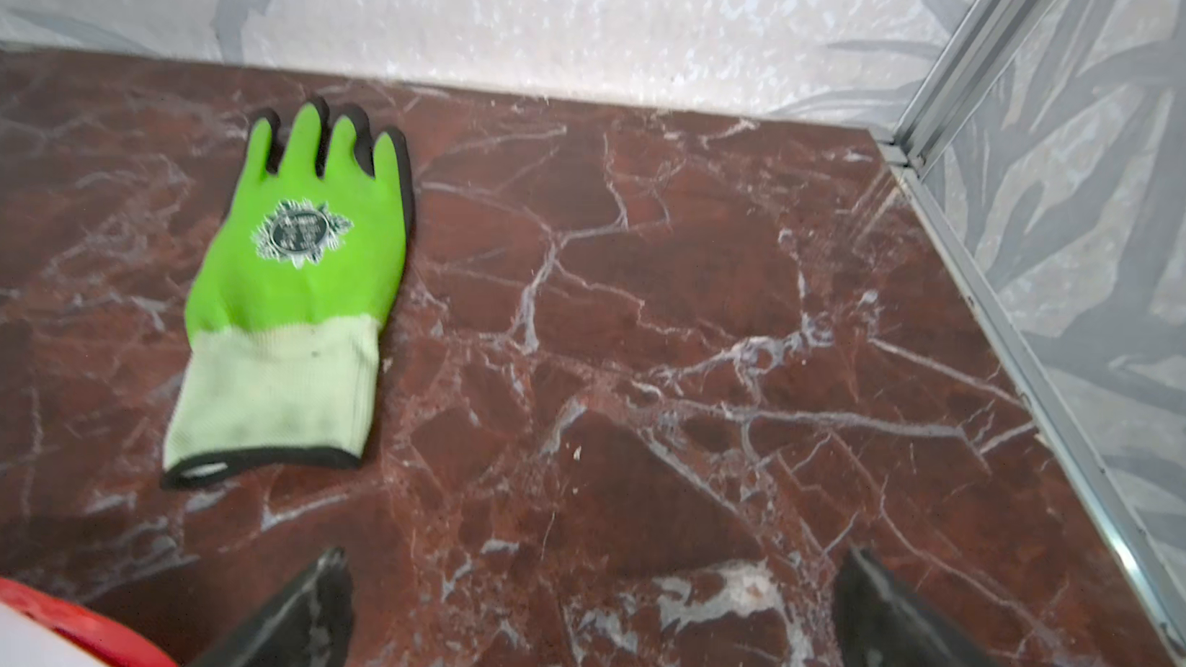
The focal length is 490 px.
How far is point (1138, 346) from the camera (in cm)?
29.2
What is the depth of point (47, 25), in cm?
39.5
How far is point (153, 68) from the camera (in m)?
0.37
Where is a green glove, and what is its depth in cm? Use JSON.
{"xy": [296, 233], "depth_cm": 26.3}
